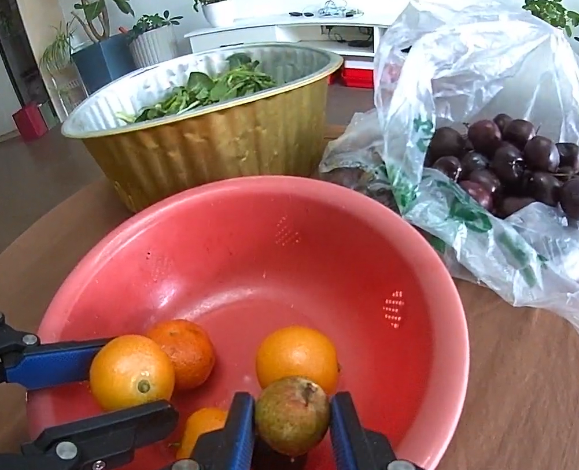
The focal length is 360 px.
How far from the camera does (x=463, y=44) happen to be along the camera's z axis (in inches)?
8.08

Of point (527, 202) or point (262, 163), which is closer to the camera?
point (527, 202)

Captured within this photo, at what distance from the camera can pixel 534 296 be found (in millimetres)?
162

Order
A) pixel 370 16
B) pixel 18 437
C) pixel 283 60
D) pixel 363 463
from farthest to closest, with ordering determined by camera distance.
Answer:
pixel 370 16 > pixel 283 60 > pixel 18 437 > pixel 363 463

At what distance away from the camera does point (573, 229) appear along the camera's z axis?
18.0cm

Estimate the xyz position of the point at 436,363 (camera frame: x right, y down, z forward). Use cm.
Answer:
(5.2, 4.3, 11.1)

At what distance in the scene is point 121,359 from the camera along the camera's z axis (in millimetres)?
117

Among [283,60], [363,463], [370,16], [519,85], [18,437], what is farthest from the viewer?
[370,16]

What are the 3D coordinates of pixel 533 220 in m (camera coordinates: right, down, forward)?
(0.151, -0.018, 0.185)

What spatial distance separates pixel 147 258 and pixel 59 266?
0.462ft

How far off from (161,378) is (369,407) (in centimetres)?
9.1

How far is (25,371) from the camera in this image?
0.106 metres

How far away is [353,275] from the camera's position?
0.183m

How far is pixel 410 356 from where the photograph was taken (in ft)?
0.436

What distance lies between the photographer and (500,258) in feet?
0.559

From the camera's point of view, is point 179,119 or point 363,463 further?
point 179,119

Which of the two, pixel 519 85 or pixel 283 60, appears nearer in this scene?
pixel 519 85

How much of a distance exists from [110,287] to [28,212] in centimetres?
173.8

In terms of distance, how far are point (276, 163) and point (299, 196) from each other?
0.073 metres

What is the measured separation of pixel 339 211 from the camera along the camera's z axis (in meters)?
0.184

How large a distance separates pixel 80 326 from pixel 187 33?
6.855 feet

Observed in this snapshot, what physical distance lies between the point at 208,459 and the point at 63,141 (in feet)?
8.547

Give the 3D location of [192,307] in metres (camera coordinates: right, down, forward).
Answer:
(-0.059, 0.042, 0.206)
